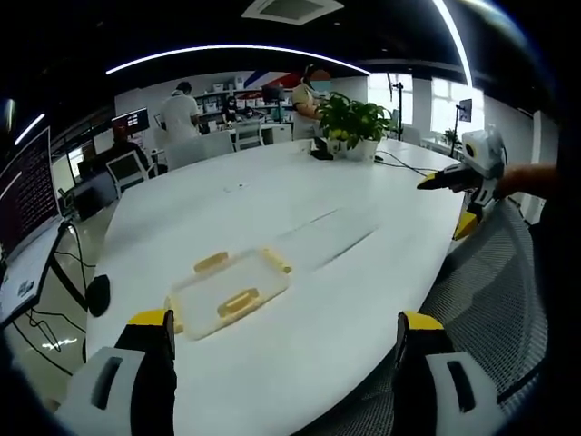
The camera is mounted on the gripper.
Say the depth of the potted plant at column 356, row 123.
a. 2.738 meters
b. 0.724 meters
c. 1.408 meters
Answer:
b. 0.724 meters
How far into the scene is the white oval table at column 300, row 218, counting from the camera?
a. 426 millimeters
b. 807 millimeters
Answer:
a. 426 millimeters
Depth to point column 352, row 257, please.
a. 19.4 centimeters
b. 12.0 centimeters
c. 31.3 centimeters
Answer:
c. 31.3 centimeters
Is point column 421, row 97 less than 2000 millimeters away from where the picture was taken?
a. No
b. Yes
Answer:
a. No
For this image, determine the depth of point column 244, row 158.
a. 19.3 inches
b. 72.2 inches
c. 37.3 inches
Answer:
c. 37.3 inches
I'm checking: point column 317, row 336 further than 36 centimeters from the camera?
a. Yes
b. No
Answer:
b. No
